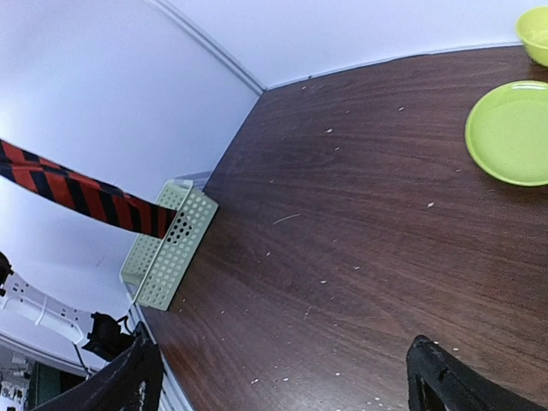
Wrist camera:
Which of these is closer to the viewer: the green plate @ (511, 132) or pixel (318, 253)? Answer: The green plate @ (511, 132)
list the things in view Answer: green plate, yellow-green bowl, pale plastic basket, red and black striped strip, dark wood-look table, white wall, white and black arm-like part, gripper fingers
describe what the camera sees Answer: A scuffed dark wood-look tabletop with a lime green plate and part of a yellow-green bowl at the right, a pale perforated plastic basket at the left, a red and black striped strip reaching in from the left edge, and dark gripper fingers at the bottom.
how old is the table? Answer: can't tell from a photo
